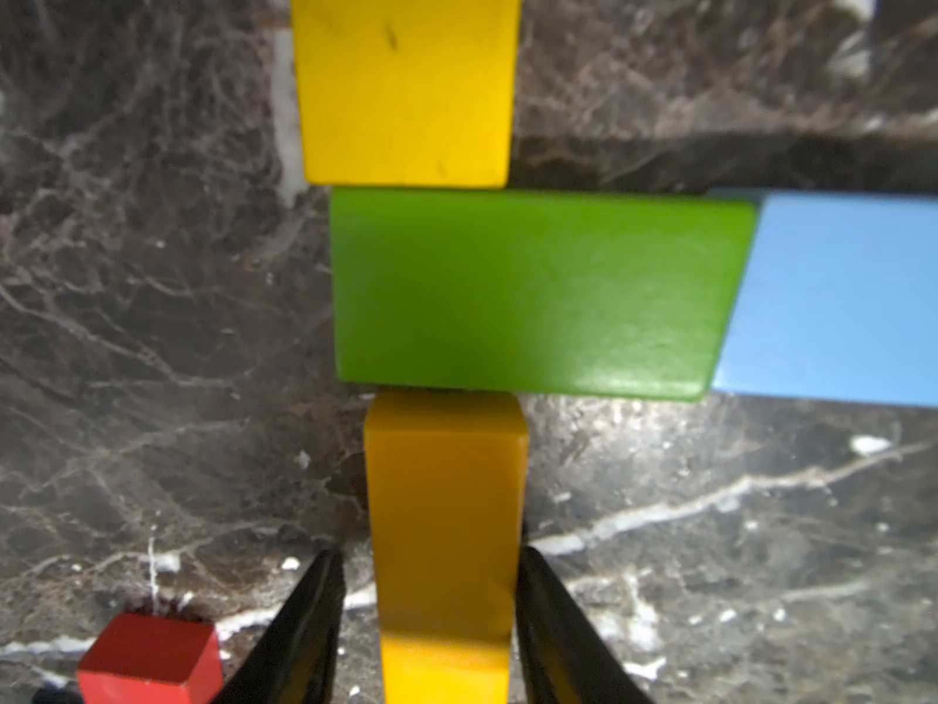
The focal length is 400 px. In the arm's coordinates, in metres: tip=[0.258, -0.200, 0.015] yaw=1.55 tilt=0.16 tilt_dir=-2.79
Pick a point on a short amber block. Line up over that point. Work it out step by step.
Short amber block: pixel (444, 518)
Going straight down, the gripper lands at: (422, 564)
Gap right in the picture ≈ 0.005 m
Gap up in the picture ≈ 0.024 m
Picture right, in the arm's axes = (cos(yaw), sin(yaw)) = (cos(1.55), sin(1.55)) = (0.021, 1.000)
Picture up, in the arm's axes = (-sin(yaw), cos(yaw)) = (-1.000, 0.021)
Move = gap right * picture right + gap up * picture up = 0.005 * (0.021, 1.000) + 0.024 * (-1.000, 0.021) = (-0.024, 0.006) m
New position = tip + move = (0.258, -0.200) + (-0.024, 0.006) = (0.234, -0.194) m
Distance to move = sqrt((-0.024)^2 + 0.006^2) = 0.025 m
Lined up before moving (within 0.02 m)? 0.025 >= 0.02, so no
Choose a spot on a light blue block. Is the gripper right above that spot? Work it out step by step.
Light blue block: pixel (868, 298)
Going straight down, the gripper lands at: (422, 564)
Gap right in the picture ≈ 0.066 m
Gap up in the picture ≈ 0.065 m
Picture right, in the arm's axes = (cos(yaw), sin(yaw)) = (cos(1.55), sin(1.55)) = (0.021, 1.000)
Picture up, in the arm's axes = (-sin(yaw), cos(yaw)) = (-1.000, 0.021)
Move = gap right * picture right + gap up * picture up = 0.066 * (0.021, 1.000) + 0.065 * (-1.000, 0.021) = (-0.064, 0.067) m
New position = tip + move = (0.258, -0.200) + (-0.064, 0.067) = (0.194, -0.133) m
Distance to move = sqrt((-0.064)^2 + 0.067^2) = 0.093 m
Lined up (within 0.02 m)? 0.093 >= 0.02, so no
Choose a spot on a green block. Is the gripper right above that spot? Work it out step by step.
Green block: pixel (537, 293)
Going straight down, the gripper lands at: (422, 564)
Gap right in the picture ≈ 0.019 m
Gap up in the picture ≈ 0.065 m
Picture right, in the arm's axes = (cos(yaw), sin(yaw)) = (cos(1.55), sin(1.55)) = (0.021, 1.000)
Picture up, in the arm's axes = (-sin(yaw), cos(yaw)) = (-1.000, 0.021)
Move = gap right * picture right + gap up * picture up = 0.019 * (0.021, 1.000) + 0.065 * (-1.000, 0.021) = (-0.065, 0.020) m
New position = tip + move = (0.258, -0.200) + (-0.065, 0.020) = (0.193, -0.180) m
Distance to move = sqrt((-0.065)^2 + 0.020^2) = 0.068 m
Lined up (within 0.02 m)? 0.068 >= 0.02, so no
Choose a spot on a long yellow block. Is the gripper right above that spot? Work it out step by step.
Long yellow block: pixel (404, 92)
Going straight down, the gripper lands at: (422, 564)
Gap right in the picture ≈ -0.001 m
Gap up in the picture ≈ 0.091 m
Picture right, in the arm's axes = (cos(yaw), sin(yaw)) = (cos(1.55), sin(1.55)) = (0.021, 1.000)
Picture up, in the arm's axes = (-sin(yaw), cos(yaw)) = (-1.000, 0.021)
Move = gap right * picture right + gap up * picture up = -0.001 * (0.021, 1.000) + 0.091 * (-1.000, 0.021) = (-0.091, 0.001) m
New position = tip + move = (0.258, -0.200) + (-0.091, 0.001) = (0.167, -0.199) m
Distance to move = sqrt((-0.091)^2 + 0.001^2) = 0.091 m
Lined up (within 0.02 m)? 0.091 >= 0.02, so no
